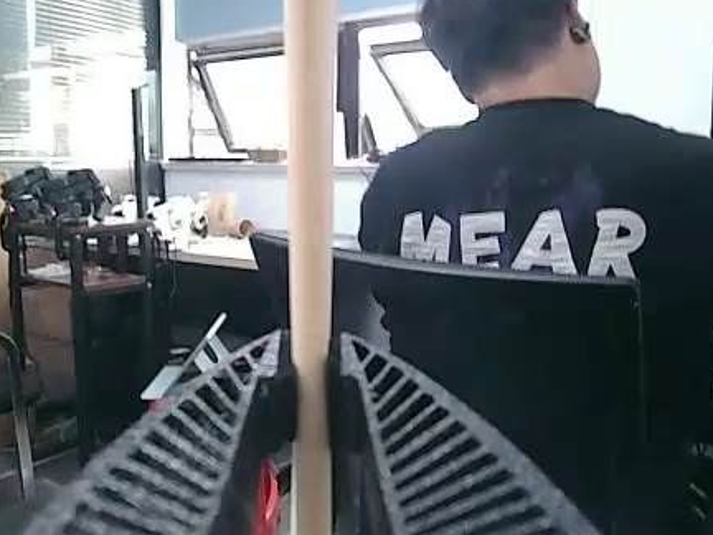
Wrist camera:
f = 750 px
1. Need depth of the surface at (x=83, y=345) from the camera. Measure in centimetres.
157.6 centimetres
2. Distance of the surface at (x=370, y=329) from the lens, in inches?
29.1 inches
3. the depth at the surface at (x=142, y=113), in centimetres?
171.0 centimetres
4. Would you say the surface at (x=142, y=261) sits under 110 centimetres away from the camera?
nope
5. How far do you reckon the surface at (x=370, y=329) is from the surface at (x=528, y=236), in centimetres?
17.7 centimetres
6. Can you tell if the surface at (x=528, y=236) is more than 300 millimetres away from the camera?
yep
